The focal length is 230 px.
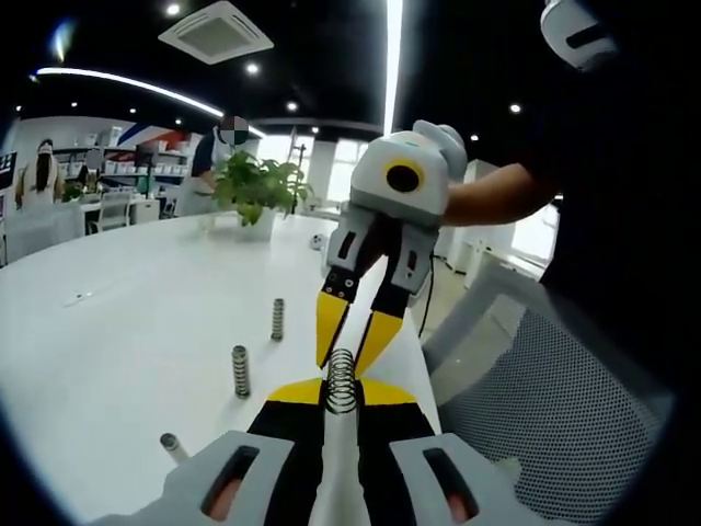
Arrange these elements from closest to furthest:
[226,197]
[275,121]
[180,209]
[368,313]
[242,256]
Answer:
1. [368,313]
2. [242,256]
3. [226,197]
4. [180,209]
5. [275,121]

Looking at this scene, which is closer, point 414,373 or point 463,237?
point 414,373

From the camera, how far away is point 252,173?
706 millimetres

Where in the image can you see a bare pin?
(171, 444)

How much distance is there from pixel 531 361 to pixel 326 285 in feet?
0.717

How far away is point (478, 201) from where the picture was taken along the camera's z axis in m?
0.273

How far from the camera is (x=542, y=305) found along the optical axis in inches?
7.39

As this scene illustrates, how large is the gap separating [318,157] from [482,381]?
5424mm

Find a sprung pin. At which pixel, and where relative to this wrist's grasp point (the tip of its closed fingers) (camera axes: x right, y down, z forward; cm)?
[239, 372], offset (-9.6, 2.8, 6.0)

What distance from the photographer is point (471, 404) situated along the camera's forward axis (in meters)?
0.209

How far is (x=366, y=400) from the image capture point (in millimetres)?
87

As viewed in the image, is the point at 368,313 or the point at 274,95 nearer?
the point at 368,313

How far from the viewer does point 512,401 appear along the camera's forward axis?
0.159 metres

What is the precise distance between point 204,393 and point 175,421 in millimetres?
45

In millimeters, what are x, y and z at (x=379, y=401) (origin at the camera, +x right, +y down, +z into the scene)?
(14, 53, 85)

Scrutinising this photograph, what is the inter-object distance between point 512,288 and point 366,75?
359.5cm

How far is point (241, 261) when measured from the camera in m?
0.555

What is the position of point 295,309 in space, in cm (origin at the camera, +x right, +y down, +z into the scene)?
(-8.3, 6.1, 37.7)

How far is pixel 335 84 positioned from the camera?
2.811 m
